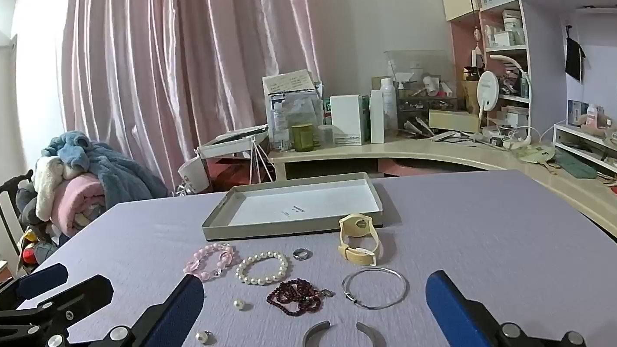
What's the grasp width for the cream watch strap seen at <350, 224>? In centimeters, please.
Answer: Best guess: 6 cm.
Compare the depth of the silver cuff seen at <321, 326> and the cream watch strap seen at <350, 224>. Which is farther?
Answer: The cream watch strap.
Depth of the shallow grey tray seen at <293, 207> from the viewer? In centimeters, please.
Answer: That's 51 cm.
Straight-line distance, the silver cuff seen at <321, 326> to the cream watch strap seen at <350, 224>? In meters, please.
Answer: Best guess: 0.17 m.
